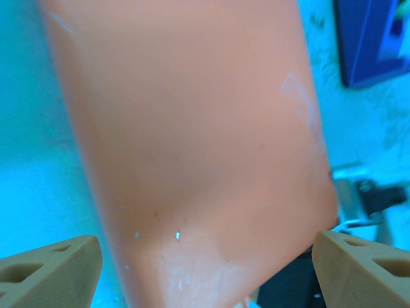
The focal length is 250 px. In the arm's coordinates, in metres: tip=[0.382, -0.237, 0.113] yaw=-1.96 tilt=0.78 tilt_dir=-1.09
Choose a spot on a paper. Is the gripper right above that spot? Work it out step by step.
Paper: at (192, 128)
Where the gripper would land: (175, 232)
Offset right in the picture ≈ 0.005 m
Offset up in the picture ≈ 0.049 m
Picture right, in the arm's axes = (cos(yaw), sin(yaw)) = (cos(-1.96), sin(-1.96)) = (-0.379, -0.925)
Picture up, in the arm's axes = (-sin(yaw), cos(yaw)) = (0.925, -0.379)
Move = offset right × picture right + offset up × picture up = 0.005 × (-0.379, -0.925) + 0.049 × (0.925, -0.379) = (0.043, -0.023) m
Goal = tip + move = (0.382, -0.237) + (0.043, -0.023) = (0.425, -0.260) m
Length of the move = √(0.043² + (-0.023)²) = 0.049 m
Lined up (within 0.02 m)? 0.049 ≥ 0.02, so no
